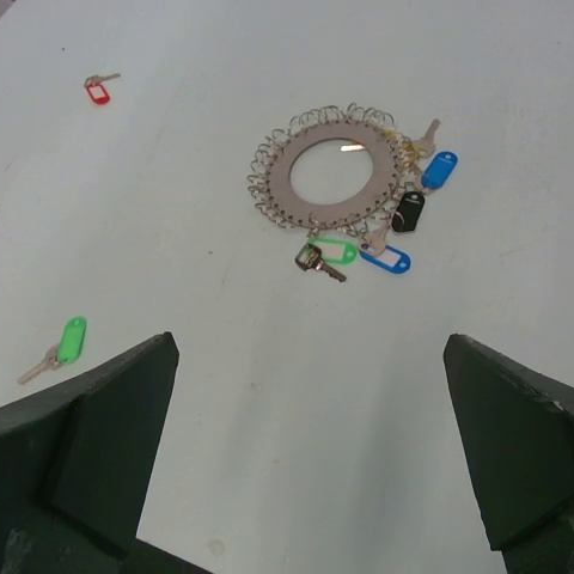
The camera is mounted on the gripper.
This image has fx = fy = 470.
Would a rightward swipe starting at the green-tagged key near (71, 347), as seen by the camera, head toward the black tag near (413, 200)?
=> Yes
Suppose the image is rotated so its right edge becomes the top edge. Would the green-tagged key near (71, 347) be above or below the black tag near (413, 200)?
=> Below
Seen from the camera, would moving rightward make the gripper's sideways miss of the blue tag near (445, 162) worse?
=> No
